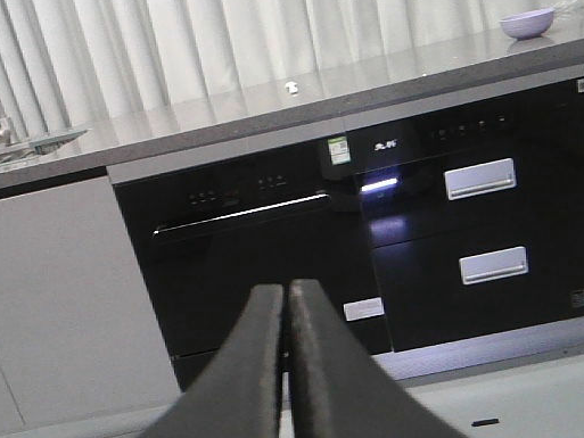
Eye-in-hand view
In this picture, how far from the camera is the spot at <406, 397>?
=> 3.1 inches
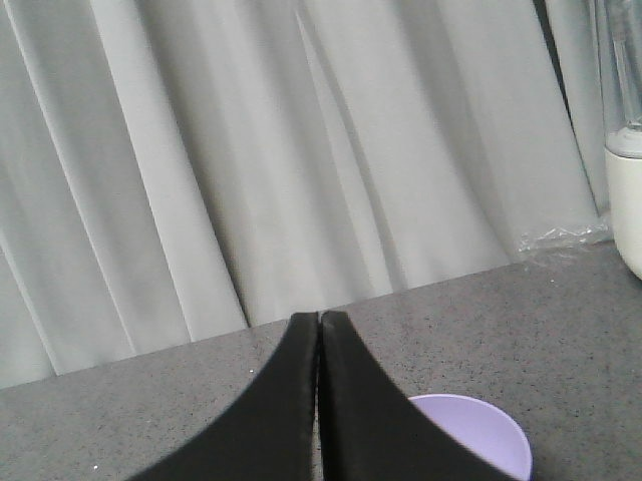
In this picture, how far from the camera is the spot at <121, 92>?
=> 27.9 inches
